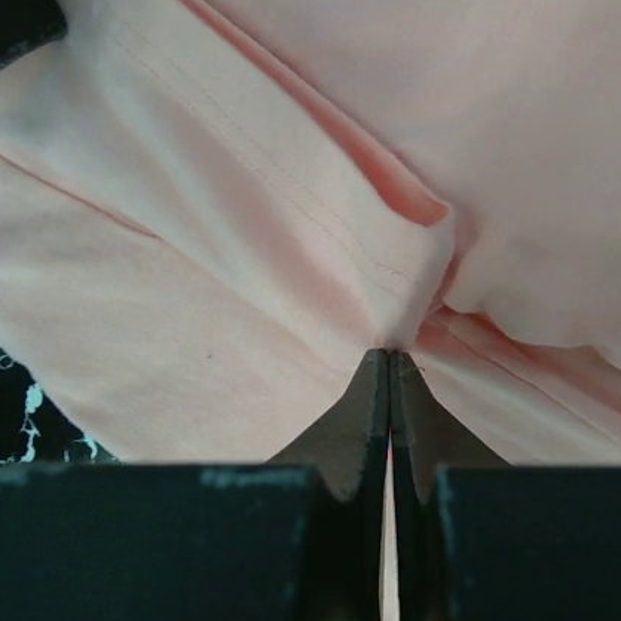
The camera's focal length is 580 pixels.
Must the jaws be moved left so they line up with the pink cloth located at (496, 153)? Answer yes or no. no
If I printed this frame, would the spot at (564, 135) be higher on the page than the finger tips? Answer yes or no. yes
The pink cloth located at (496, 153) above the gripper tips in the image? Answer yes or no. yes
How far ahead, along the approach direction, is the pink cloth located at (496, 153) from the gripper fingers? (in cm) 3.9
